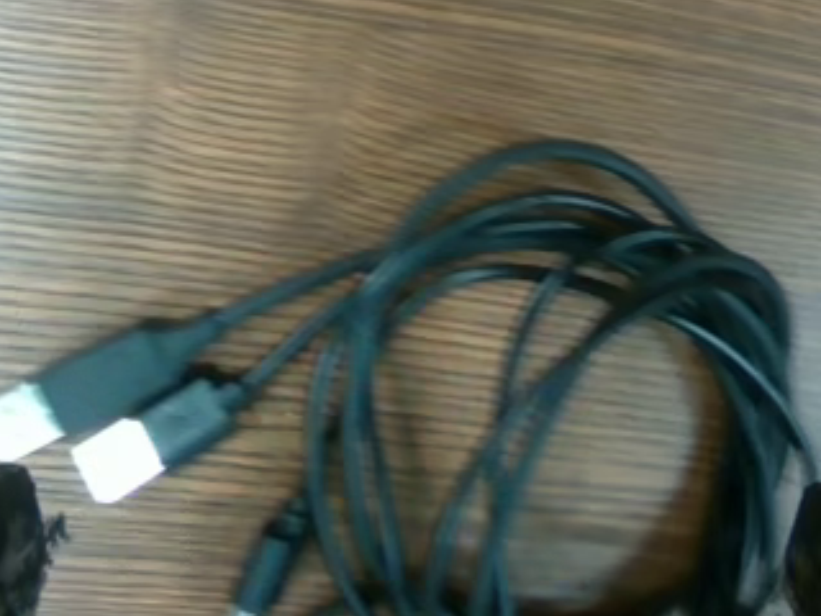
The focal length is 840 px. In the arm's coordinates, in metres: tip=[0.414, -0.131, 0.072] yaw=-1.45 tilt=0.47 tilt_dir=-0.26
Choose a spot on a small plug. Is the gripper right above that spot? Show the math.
Small plug: pixel (286, 532)
Spot straight below the gripper: (351, 380)
Gap right in the picture: about -0.013 m
Gap up in the picture: about -0.033 m
Picture right, in the arm's axes = (cos(yaw), sin(yaw)) = (cos(-1.45), sin(-1.45)) = (0.121, -0.993)
Picture up, in the arm's axes = (-sin(yaw), cos(yaw)) = (0.993, 0.121)
Move = gap right * picture right + gap up * picture up = -0.013 * (0.121, -0.993) + (-0.033) * (0.993, 0.121) = (-0.034, 0.009) m
Target = tip + move = (0.414, -0.131) + (-0.034, 0.009) = (0.380, -0.122) m
Length of the move = sqrt((-0.034)^2 + 0.009^2) = 0.035 m
Lined up (within 0.02 m)? 0.035 >= 0.02, so no
